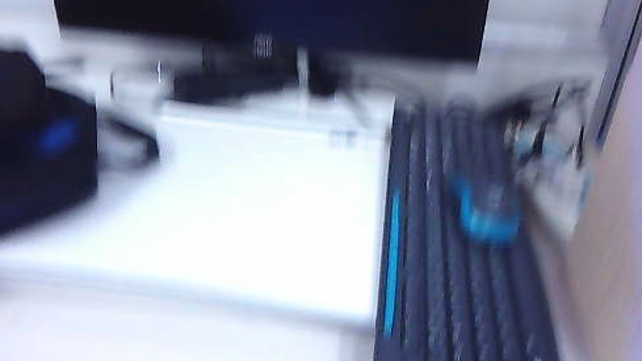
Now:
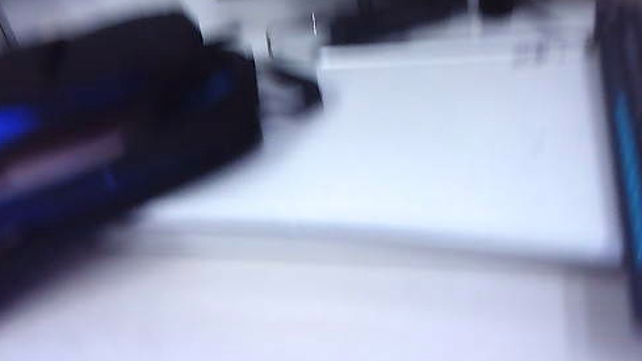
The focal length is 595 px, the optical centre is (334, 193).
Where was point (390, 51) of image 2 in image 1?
[227, 115]
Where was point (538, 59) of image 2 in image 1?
[348, 144]
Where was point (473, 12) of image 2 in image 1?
[302, 89]
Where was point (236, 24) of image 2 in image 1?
[80, 60]
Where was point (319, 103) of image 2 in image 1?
[156, 157]
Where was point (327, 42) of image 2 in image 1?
[170, 95]
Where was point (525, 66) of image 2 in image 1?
[337, 148]
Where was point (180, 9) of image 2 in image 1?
[23, 46]
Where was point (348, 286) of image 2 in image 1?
[165, 333]
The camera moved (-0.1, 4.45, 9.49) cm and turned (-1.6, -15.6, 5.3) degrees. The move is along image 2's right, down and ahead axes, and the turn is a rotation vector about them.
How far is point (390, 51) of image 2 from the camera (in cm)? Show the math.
Same point in image 1: (227, 115)
Lens distortion: small
Corrected for the turn = (227, 115) rotated by (1.6, 15.6, -5.3) degrees = (383, 102)
Shift in y = 102 - 51 = 51 px
Pixels from centre = 102 - 193 = -91 px
Depth = (focal length × move down - pixels from centre × move ahead) / shift = (595 × 4.45 - (-91) × 9.49) / 51 = (2647.75 - (-863.59)) / 51 = 3511.34 / 51 = 68.8 cm
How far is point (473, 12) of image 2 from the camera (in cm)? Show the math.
Same point in image 1: (302, 89)
Lens distortion: small
Corrected for the turn = (302, 89) rotated by (1.6, 15.6, -5.3) degrees = (456, 65)
Shift in y = 65 - 12 = 53 px
Pixels from centre = 65 - 193 = -128 px
Depth = (focal length × move down - pixels from centre × move ahead) / shift = (595 × 4.45 - (-128) × 9.49) / 53 = (2647.75 - (-1214.72)) / 53 = 3862.47 / 53 = 72.9 cm
